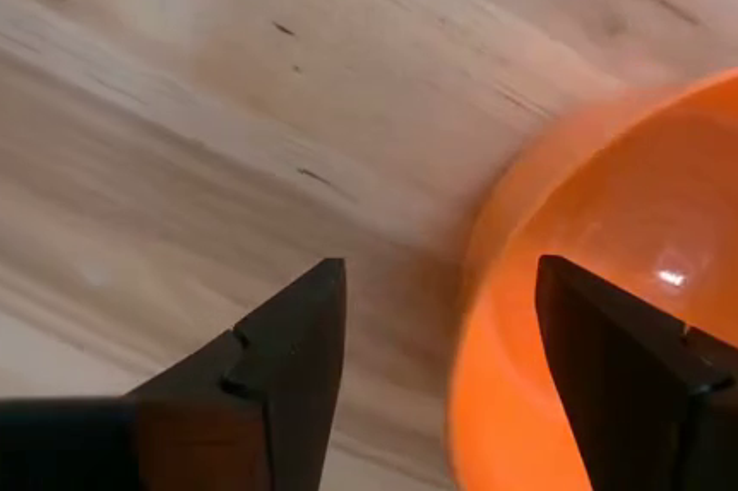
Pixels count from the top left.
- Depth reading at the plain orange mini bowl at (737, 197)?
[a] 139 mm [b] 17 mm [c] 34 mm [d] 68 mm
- a
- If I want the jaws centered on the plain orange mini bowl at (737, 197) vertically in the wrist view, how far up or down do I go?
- 4 mm up
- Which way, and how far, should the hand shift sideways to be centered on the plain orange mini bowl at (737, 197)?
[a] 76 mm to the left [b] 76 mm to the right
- b
